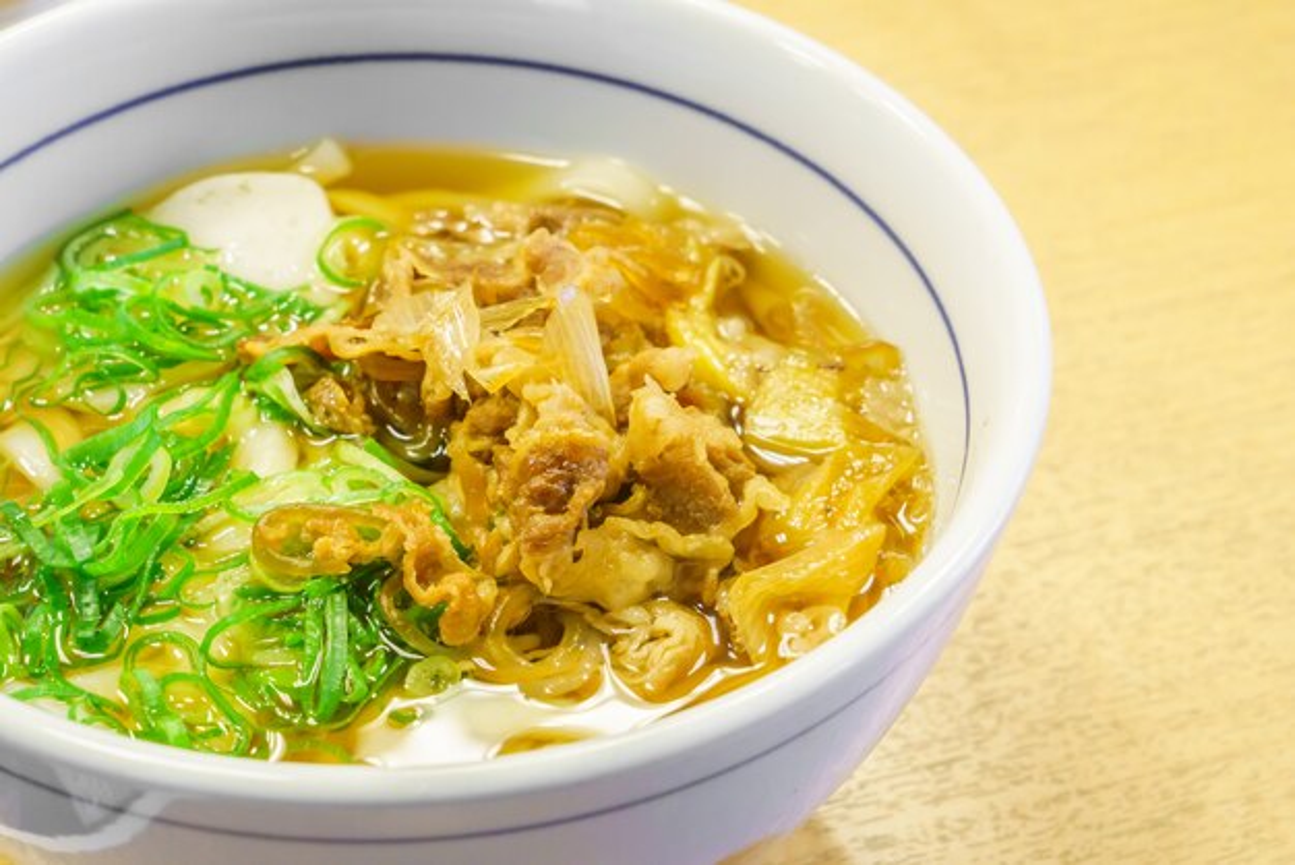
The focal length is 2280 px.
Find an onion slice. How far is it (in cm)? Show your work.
Location: (580, 348)
Endpoints: (559, 288), (611, 423)
Size in pixels = √((611 - 559)² + (423 - 288)²) = 145 px
Real size ≈ 2.3 cm
Depth = focal length · real size / size in pixels = 2280 · 2.3 / 145 = 36.2 cm
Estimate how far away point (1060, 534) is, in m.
0.435
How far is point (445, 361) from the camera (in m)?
0.368
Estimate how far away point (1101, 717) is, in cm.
39.8
